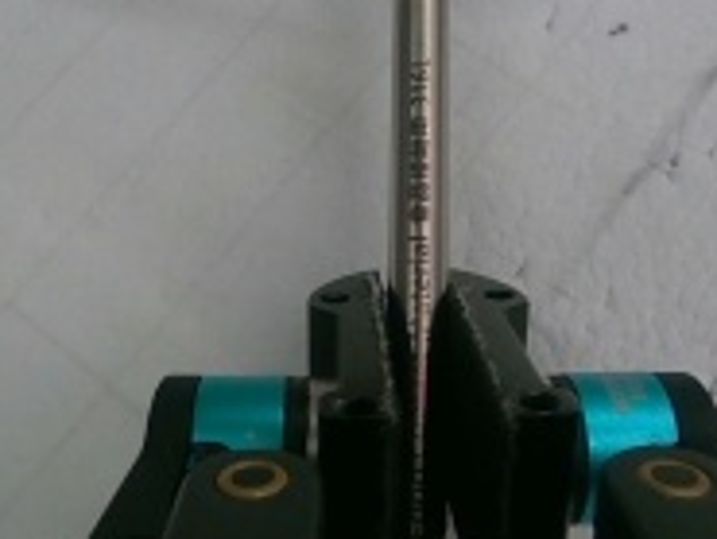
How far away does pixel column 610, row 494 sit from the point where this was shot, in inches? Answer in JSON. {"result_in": 2.7}
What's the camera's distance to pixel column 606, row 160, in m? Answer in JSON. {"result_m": 0.121}
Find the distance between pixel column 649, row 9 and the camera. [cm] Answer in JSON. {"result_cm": 13.0}
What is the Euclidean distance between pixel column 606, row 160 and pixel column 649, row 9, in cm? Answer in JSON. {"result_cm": 2.6}
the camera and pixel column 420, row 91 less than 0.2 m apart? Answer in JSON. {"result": true}
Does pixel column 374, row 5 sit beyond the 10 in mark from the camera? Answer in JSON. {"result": false}
